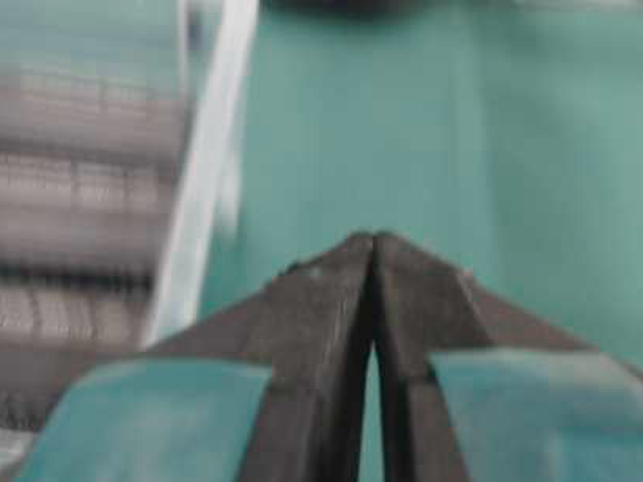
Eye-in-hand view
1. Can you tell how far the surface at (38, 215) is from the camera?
19.7in
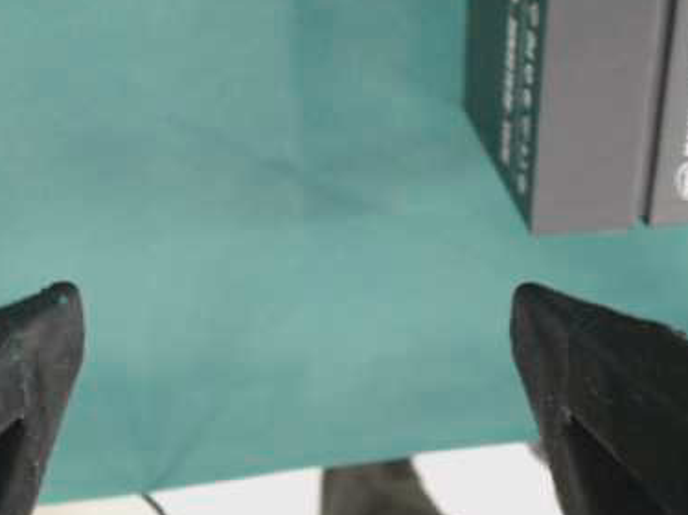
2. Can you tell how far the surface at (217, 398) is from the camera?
18.1in
